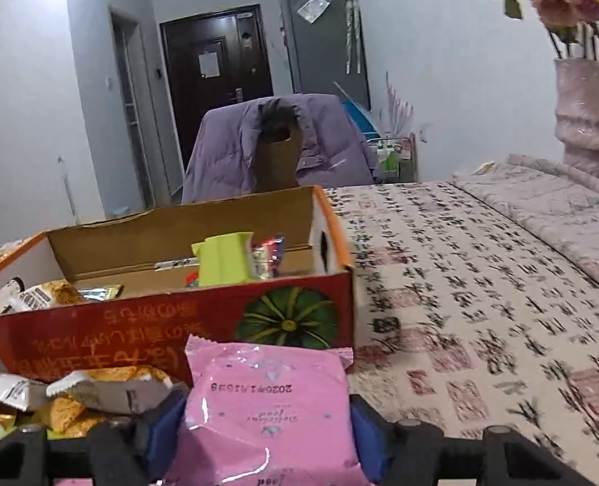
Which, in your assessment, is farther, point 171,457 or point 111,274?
point 111,274

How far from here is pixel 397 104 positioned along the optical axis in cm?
221.2

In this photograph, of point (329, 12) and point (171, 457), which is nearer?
point (171, 457)

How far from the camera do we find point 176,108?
4.463m

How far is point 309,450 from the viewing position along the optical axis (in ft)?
0.355

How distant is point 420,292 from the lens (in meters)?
0.334

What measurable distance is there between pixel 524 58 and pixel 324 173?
670 mm

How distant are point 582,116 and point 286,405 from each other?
2.146ft

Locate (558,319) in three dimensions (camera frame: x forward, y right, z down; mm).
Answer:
(269, 200, 50)

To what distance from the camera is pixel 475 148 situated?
4.306 ft

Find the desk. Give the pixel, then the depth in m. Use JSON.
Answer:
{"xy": [514, 327], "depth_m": 0.269}

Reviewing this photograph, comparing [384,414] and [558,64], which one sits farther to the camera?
[558,64]

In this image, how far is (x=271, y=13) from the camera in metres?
4.132

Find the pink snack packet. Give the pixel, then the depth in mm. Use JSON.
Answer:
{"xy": [270, 426], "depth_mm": 116}

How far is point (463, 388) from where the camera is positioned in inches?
8.55

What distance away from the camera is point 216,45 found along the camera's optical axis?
426.9 cm

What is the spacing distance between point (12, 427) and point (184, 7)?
490.4 centimetres

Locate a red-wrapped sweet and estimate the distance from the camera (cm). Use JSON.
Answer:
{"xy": [267, 254], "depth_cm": 34.4}

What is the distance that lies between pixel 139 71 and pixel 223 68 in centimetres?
103.6

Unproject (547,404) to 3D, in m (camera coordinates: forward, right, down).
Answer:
(0.192, 0.143, 0.085)

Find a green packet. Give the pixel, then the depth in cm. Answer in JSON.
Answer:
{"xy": [223, 257], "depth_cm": 29.0}
